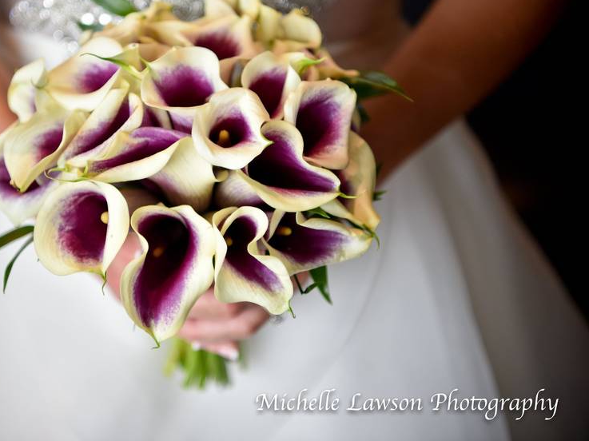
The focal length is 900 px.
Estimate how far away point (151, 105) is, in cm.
53.1
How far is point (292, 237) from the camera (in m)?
0.58
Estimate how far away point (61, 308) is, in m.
0.78
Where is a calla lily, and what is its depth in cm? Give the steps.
Position in the image: (168, 268)
Opposite edges: (152, 336), (182, 205)
Span in pixels = sqrt((182 - 152)^2 + (336 - 205)^2) = 134 px
True span ≈ 8.0 cm
Depth = focal length * true span / span in pixels = 900 * 8.0 / 134 = 53.7 cm
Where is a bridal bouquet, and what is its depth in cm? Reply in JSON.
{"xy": [189, 160], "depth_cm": 53.2}
